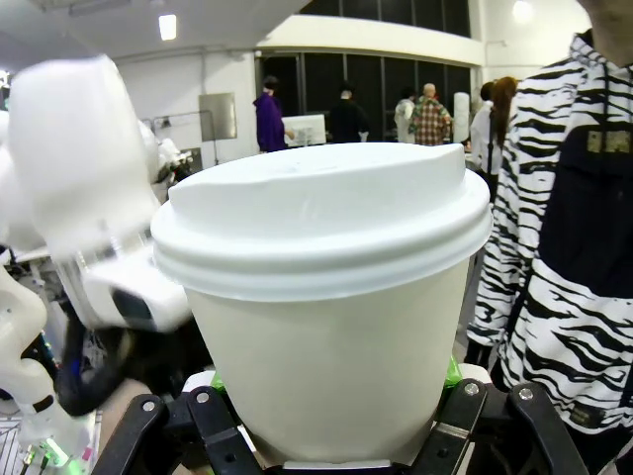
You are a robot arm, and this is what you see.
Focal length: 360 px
The camera sees the spot at pixel column 496, row 69 at a depth of 6.35 m.
Seen from the camera, the spot at pixel column 202, row 154 lies at a depth of 5.98 m.
The actual distance between the spot at pixel column 434, row 60 and the spot at pixel column 202, row 154 is close to 5.10 m.
Of the spot at pixel column 65, row 49 and the spot at pixel column 227, row 81, the one in front from the camera's view is the spot at pixel column 65, row 49.
